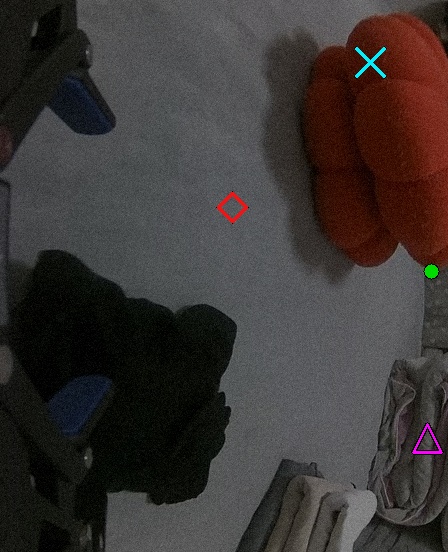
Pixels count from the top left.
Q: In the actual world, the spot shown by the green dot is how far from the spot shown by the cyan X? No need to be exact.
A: 210 centimetres.
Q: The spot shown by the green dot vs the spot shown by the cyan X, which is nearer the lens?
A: The spot shown by the cyan X.
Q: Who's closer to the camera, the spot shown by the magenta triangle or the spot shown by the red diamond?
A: The spot shown by the red diamond.
